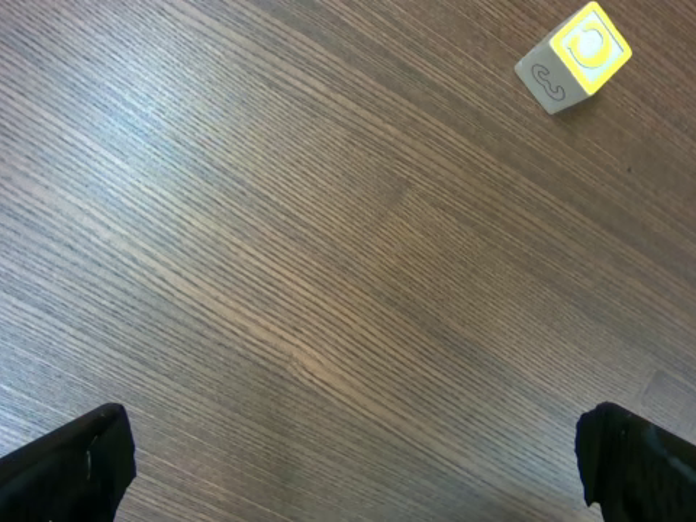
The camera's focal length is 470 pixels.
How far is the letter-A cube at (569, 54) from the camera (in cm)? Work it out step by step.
Physical size ≈ 3.1 cm
Edge pixels: (552, 32), (597, 89)
Apparent size = √((597 - 552)² + (89 - 32)²) = 73 px
Depth = focal length × physical size / apparent size = 470 × 3.1 / 73 = 20.0 cm
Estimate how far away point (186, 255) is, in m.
0.200
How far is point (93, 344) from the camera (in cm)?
19.4
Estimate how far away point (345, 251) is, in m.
0.213
